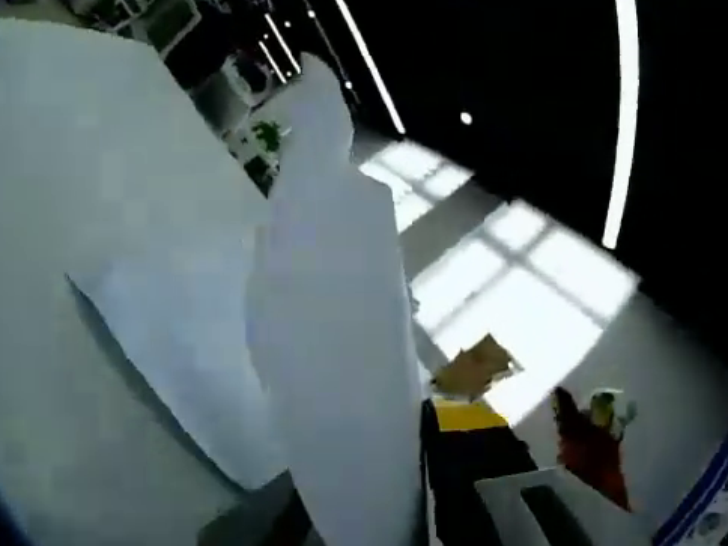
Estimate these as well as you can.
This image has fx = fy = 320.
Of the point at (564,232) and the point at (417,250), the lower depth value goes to the point at (564,232).
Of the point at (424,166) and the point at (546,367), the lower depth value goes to the point at (546,367).
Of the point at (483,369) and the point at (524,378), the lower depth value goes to the point at (483,369).
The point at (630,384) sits 1.66 metres from the camera.
